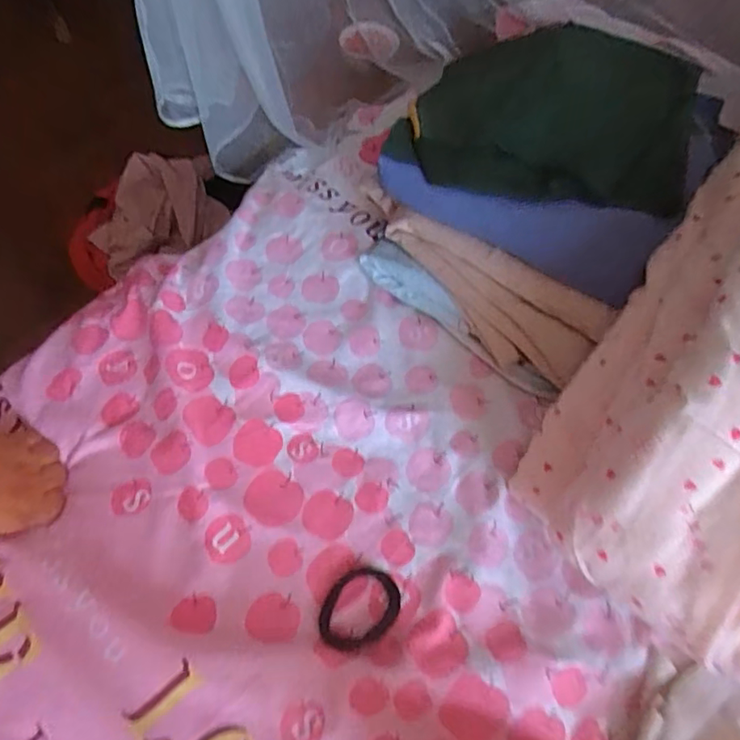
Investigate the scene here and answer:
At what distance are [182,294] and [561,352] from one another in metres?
0.379

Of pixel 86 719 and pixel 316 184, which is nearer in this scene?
pixel 86 719

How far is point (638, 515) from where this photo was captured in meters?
0.340

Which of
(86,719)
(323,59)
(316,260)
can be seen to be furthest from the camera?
(323,59)

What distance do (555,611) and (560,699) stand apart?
58 millimetres

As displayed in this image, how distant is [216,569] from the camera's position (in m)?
0.439

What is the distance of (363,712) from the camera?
387mm

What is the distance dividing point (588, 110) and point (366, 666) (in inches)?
20.50

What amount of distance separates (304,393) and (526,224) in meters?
0.254

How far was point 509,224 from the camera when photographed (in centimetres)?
50.5

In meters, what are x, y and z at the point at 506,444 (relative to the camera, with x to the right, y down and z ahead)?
(0.121, 0.066, 0.490)

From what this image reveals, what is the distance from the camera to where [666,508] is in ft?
1.092

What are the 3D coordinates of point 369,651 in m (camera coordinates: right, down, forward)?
(0.000, 0.205, 0.404)

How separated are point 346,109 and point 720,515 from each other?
63.6cm

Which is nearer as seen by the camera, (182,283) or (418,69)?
(182,283)

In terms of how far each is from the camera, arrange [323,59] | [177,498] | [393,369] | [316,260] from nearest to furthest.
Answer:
[177,498], [393,369], [316,260], [323,59]

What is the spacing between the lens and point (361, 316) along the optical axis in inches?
22.09

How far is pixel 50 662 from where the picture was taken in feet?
1.336

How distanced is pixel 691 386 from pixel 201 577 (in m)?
0.375

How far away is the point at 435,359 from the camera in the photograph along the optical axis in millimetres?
540

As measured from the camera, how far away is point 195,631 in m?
0.414

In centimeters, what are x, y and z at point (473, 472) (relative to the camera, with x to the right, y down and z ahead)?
(9.0, 8.9, 48.2)

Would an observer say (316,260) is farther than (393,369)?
Yes
